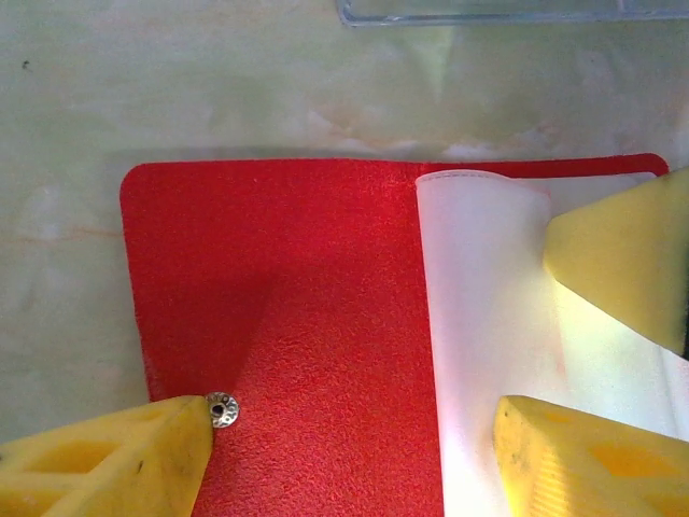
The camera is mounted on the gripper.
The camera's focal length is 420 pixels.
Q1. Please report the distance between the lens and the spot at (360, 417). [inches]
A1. 4.0 inches

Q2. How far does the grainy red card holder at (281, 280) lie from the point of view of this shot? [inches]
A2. 3.9 inches

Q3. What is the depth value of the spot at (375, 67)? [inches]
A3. 4.6 inches

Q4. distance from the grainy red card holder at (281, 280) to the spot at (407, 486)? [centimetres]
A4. 5.8 centimetres

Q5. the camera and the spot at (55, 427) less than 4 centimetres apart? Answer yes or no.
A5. No

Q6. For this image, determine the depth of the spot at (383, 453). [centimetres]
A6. 10.1 centimetres

